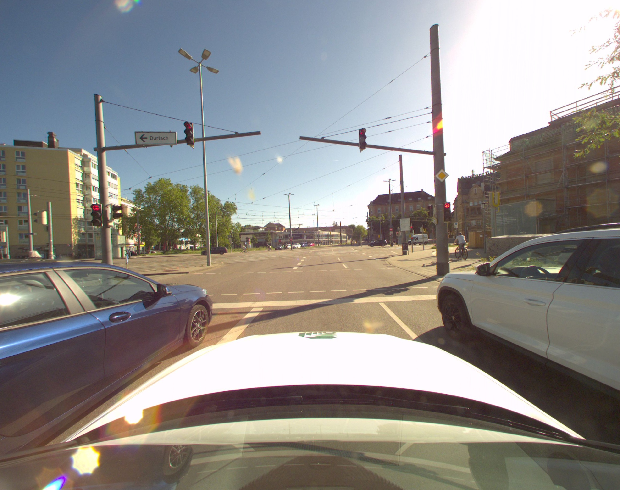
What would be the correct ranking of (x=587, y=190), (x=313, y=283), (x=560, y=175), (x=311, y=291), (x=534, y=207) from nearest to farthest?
(x=311, y=291)
(x=313, y=283)
(x=534, y=207)
(x=587, y=190)
(x=560, y=175)

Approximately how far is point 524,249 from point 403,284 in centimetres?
590

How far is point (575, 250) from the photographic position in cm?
206

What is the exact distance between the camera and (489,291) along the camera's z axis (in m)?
2.87

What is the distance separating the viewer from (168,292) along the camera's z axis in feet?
8.92

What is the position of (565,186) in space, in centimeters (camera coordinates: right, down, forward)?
(2440, -549, 2255)

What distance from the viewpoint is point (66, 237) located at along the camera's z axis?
48.4 meters

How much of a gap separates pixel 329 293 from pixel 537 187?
104 ft

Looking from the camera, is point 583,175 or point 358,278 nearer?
point 358,278

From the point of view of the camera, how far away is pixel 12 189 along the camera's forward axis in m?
46.0

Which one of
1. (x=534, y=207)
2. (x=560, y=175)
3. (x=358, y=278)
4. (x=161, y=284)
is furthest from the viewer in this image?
(x=560, y=175)

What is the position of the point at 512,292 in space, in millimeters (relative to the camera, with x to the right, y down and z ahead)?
(2172, 530, 2540)

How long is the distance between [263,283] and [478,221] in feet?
302

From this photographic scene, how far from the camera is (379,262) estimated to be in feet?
57.1

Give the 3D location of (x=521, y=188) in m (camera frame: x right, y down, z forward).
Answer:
(24.07, -6.34, 26.97)

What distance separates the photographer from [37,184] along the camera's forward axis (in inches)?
1855

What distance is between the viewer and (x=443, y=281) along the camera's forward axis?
3.84 meters

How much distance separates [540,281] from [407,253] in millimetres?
23797

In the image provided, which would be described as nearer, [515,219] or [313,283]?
[313,283]

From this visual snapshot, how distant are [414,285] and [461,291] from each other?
16.8 feet

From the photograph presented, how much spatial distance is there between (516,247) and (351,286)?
5.78 metres

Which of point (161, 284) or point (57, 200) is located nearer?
point (161, 284)

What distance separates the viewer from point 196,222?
220ft
